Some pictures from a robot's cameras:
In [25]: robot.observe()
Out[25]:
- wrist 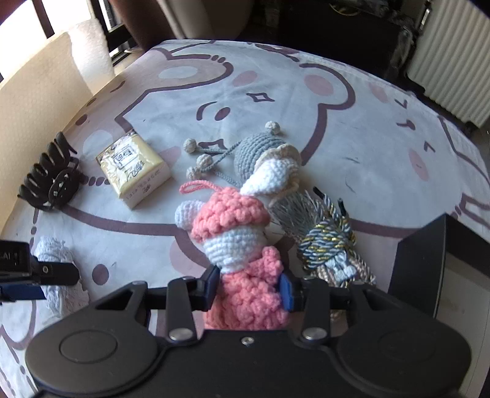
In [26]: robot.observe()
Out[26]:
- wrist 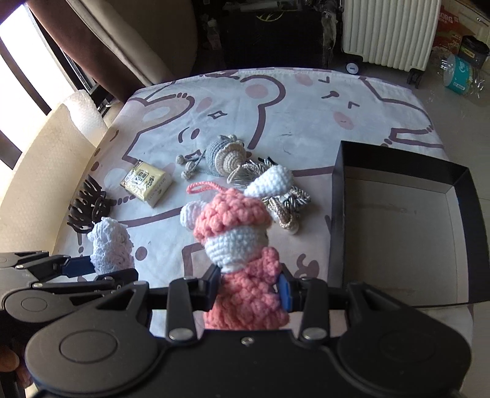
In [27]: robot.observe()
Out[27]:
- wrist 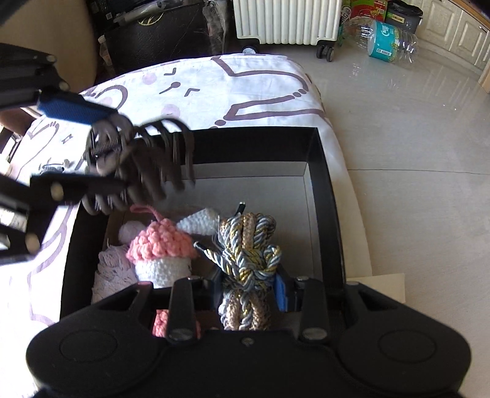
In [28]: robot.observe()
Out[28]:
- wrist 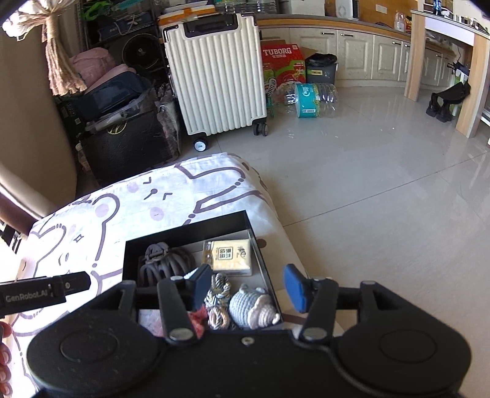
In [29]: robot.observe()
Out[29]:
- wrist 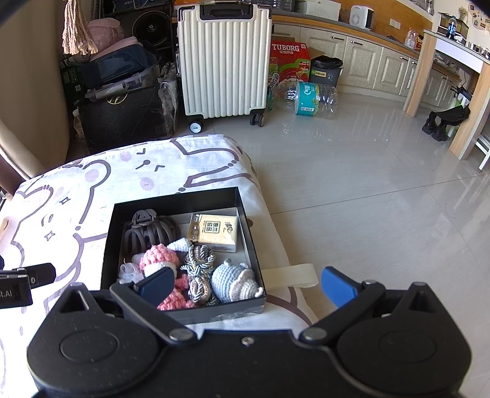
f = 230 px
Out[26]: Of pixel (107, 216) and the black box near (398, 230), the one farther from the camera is pixel (107, 216).
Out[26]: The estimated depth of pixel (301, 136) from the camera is 33.2 cm.
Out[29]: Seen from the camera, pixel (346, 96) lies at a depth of 133.7 cm.
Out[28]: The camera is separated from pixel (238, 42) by 64.9 cm.
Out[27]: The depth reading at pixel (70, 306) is 12.2 cm.
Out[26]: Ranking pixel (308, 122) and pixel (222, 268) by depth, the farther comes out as pixel (308, 122).
